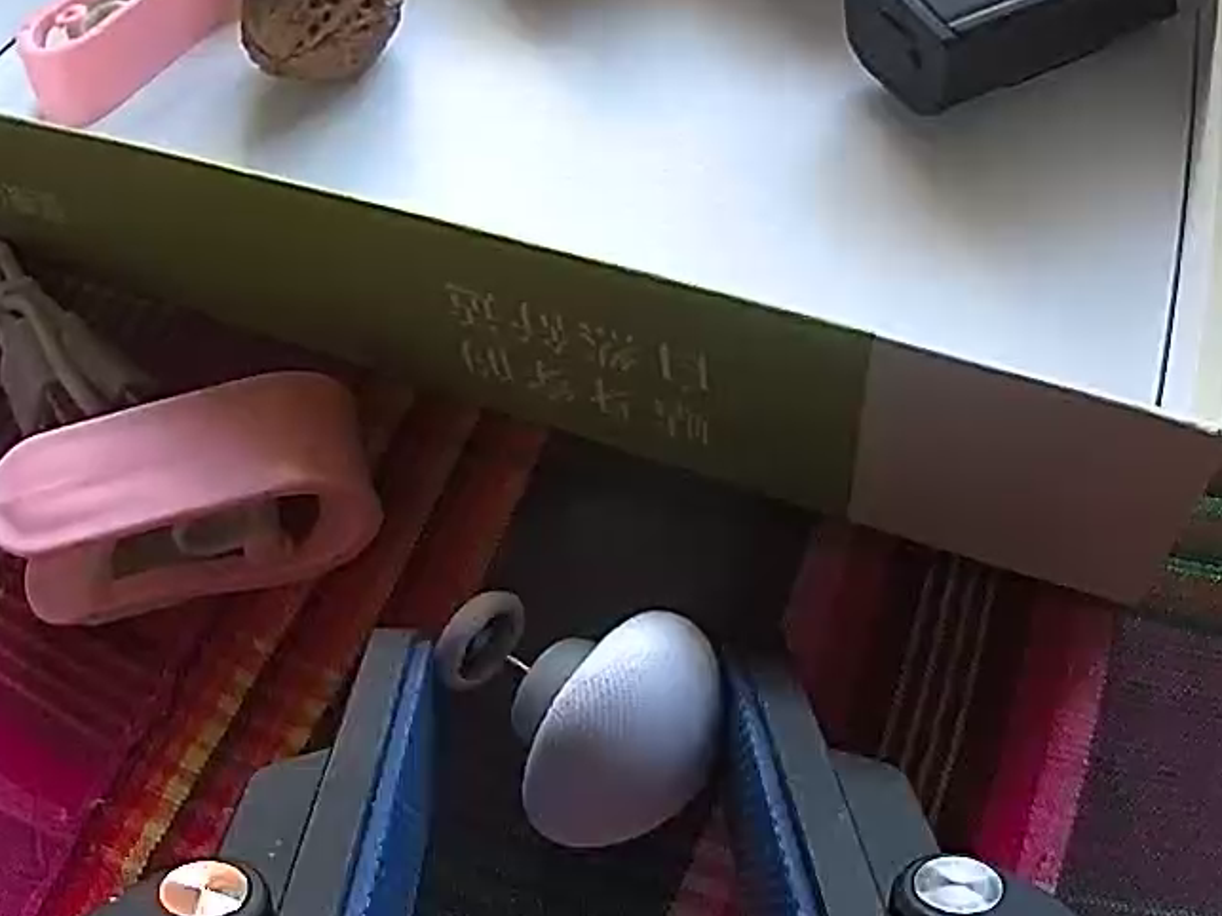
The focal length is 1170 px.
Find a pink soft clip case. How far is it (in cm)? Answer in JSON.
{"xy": [217, 491], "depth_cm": 12.7}
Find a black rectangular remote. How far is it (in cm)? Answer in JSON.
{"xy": [968, 10], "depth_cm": 16.5}
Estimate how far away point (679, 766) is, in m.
0.107
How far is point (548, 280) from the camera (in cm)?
12.6
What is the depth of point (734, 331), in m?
0.119
